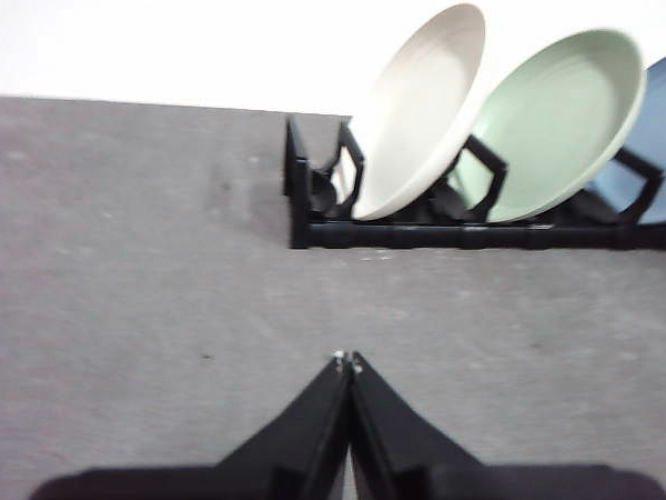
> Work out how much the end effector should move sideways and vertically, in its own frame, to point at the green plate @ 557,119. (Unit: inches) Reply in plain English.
In the gripper's frame, pointing the fingers straight at the green plate @ 557,119 calls for a shift of 7.8 inches to the right and 1.4 inches up.
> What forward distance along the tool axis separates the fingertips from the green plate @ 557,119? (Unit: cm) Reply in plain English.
To be level with the green plate @ 557,119, the gripper must still advance 38.3 centimetres.
